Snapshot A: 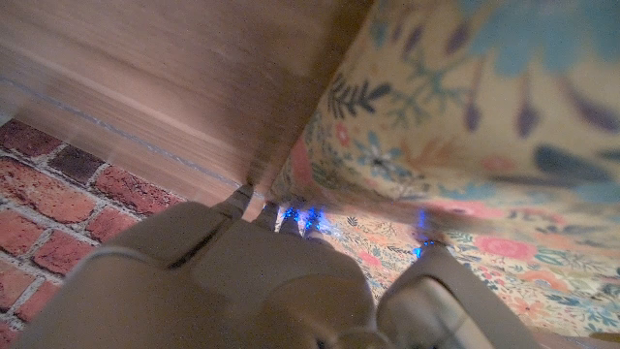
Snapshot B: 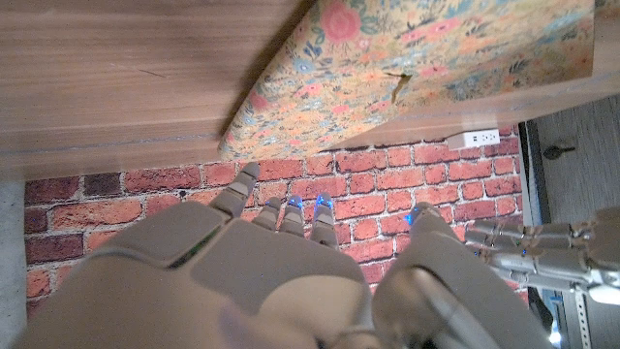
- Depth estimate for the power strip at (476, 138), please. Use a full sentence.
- The power strip at (476, 138) has a depth from the camera of 693mm.
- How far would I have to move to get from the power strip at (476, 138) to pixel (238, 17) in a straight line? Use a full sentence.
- The segment joining the power strip at (476, 138) and pixel (238, 17) has a length of 793mm.
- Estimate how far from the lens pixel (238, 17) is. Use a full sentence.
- In this image, the depth of pixel (238, 17) is roughly 145mm.
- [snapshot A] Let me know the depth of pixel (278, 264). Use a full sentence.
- Pixel (278, 264) sits 64mm from the camera.
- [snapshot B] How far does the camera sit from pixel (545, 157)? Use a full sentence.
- Pixel (545, 157) appears at a camera distance of 1558mm.
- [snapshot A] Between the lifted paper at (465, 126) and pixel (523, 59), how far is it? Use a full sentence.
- The direct distance between pixel (523, 59) and the lifted paper at (465, 126) works out to 12mm.
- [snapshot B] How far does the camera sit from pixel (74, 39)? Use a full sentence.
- Pixel (74, 39) appears at a camera distance of 144mm.
